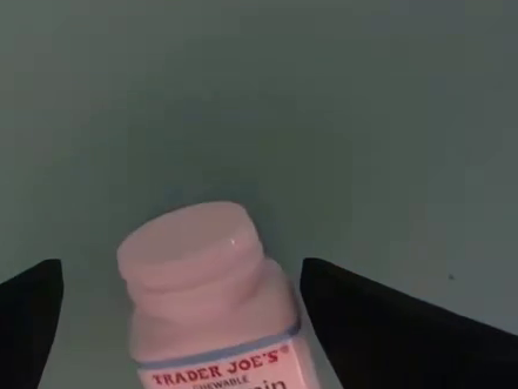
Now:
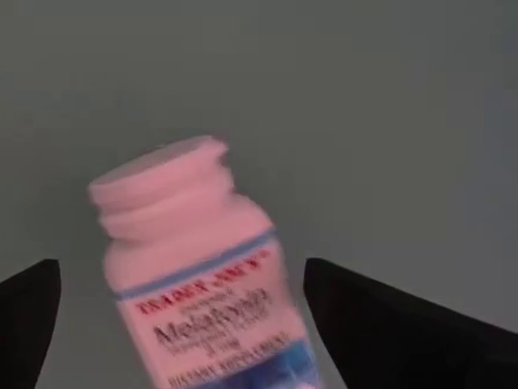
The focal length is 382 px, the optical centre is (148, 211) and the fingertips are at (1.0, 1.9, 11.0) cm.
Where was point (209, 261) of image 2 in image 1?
[227, 349]
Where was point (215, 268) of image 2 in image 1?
[233, 357]
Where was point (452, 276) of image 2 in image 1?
out of view
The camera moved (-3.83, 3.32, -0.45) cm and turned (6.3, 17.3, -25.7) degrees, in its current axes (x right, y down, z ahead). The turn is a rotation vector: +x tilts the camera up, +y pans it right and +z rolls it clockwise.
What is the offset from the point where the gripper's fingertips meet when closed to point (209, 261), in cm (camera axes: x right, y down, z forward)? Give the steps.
In image 1: (227, 349)
Lens distortion: small
With the camera's turn undone = (227, 349) rotated by (-6.3, -17.3, 25.7) degrees = (34, 395)
Parallax in x = 34 - 209 = -175 px
Pixels from centre = 34 - 148 = -114 px
Depth = (focal length · move right - pixels from centre · move ahead) / parallax = (382 · (-3.83) - (-114) · (-0.45)) / (-175) = (-1463.06 - 51.3) / (-175) = -1514.36 / (-175) = 8.7 cm
Right of the camera = (x - centre x) · depth / focal length = (209 - 148) · 8.7 / 382 = 1.4 cm
Down from the camera = (y - centre y) · depth / focal length = (261 - 211) · 8.7 / 382 = 1.1 cm
From the fingertips = (right, down, depth) - fingertips = (1.4, 1.1, 8.7) - (1.0, 1.9, 11.0) = (0.4, -0.8, -2.3) cm
Between the fingers? maybe
